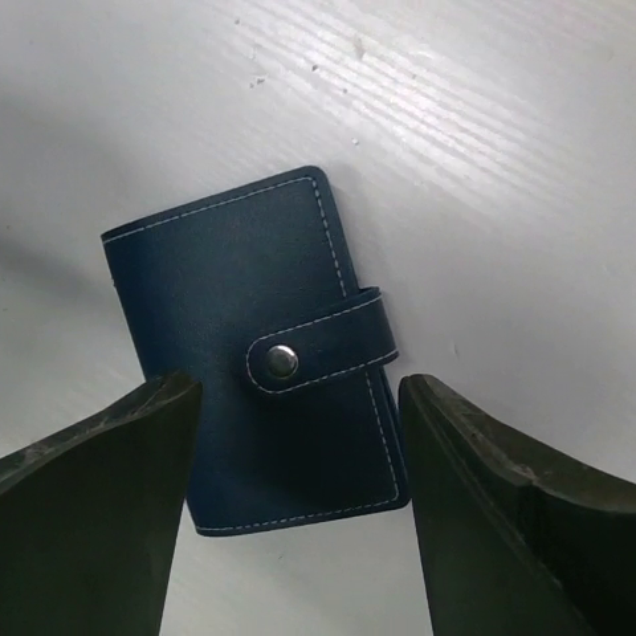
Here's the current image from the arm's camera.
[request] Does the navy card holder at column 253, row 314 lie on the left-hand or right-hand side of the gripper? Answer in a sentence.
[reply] The navy card holder at column 253, row 314 is positioned to the gripper's left.
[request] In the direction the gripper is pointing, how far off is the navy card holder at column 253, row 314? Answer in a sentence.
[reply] The gripper's remaining advance to be level with the navy card holder at column 253, row 314 is 2.8 cm.
